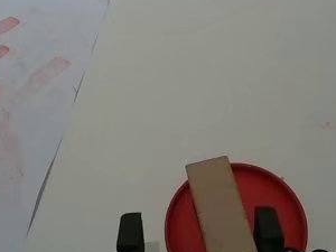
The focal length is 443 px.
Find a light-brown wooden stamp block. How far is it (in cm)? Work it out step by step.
Position in the image: (222, 220)
Edges: (202, 229), (246, 217)
Size in the image = √((246 - 202)² + (229 - 217)²) = 46 px
Real size ≈ 1.7 cm
Depth = focal length × real size / size in the image = 443 × 1.7 / 46 = 16.4 cm
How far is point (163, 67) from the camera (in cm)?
26.8
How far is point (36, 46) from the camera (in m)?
0.280
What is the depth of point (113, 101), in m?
0.258
